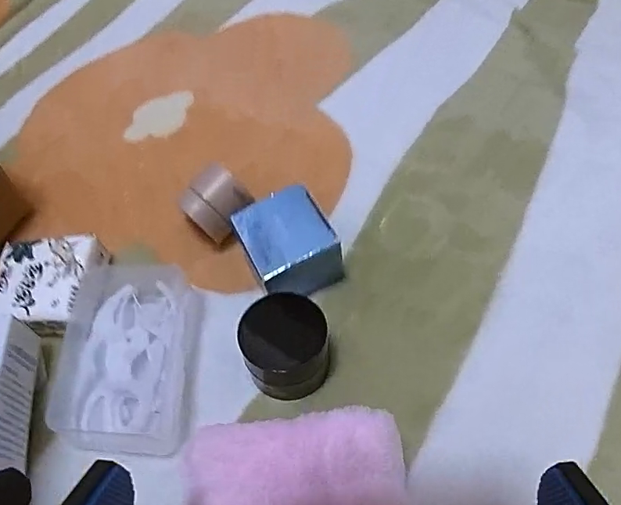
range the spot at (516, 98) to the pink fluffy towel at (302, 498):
276 mm
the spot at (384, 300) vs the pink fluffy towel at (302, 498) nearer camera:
the pink fluffy towel at (302, 498)
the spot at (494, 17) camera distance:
384 mm
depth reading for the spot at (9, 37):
438 mm
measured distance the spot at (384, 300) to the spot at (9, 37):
522 mm
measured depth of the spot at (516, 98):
290 mm
